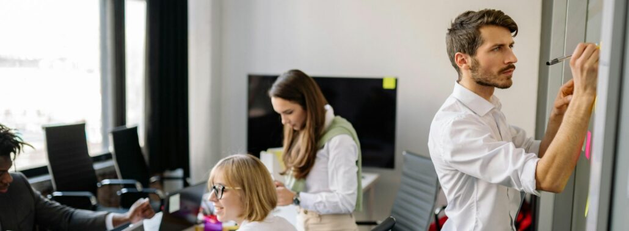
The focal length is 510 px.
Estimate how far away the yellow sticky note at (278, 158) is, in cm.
284.4
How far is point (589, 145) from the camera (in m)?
1.61
